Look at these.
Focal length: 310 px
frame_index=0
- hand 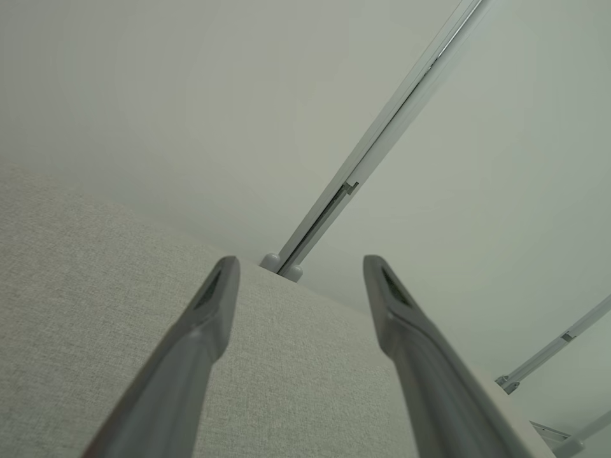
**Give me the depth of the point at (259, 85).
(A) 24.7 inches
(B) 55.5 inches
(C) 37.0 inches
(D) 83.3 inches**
A

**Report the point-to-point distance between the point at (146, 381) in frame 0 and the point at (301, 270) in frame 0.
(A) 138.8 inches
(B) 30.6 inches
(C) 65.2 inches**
B

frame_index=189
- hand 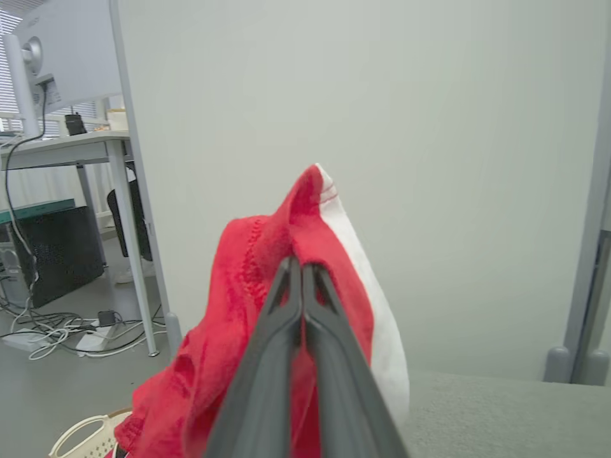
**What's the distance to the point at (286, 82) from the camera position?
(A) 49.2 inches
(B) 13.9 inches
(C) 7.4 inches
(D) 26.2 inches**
D

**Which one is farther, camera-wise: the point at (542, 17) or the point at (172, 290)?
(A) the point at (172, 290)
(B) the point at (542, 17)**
A

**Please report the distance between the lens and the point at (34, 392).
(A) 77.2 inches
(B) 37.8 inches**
B

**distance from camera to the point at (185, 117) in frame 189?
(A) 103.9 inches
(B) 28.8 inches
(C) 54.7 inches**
B

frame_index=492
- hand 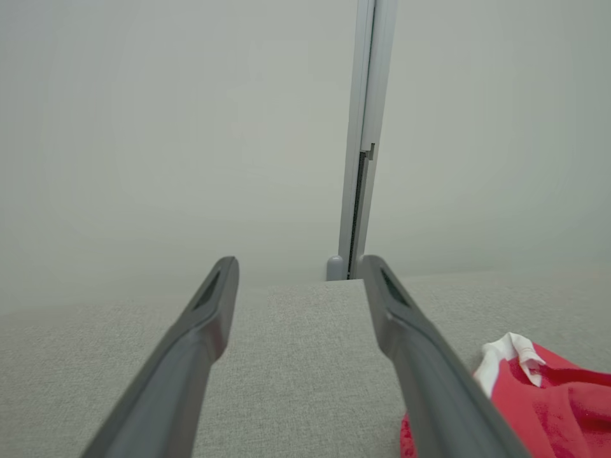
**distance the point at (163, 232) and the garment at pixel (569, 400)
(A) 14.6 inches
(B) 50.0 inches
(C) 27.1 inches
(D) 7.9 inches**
C

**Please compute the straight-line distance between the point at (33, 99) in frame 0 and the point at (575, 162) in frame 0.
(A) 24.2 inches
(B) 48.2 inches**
B

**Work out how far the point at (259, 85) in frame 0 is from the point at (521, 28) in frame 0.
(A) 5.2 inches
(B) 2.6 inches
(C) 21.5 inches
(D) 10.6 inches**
C

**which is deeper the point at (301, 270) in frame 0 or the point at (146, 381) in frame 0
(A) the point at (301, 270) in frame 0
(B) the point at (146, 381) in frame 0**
A

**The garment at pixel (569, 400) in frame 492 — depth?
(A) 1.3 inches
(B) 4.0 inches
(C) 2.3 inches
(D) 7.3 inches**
D

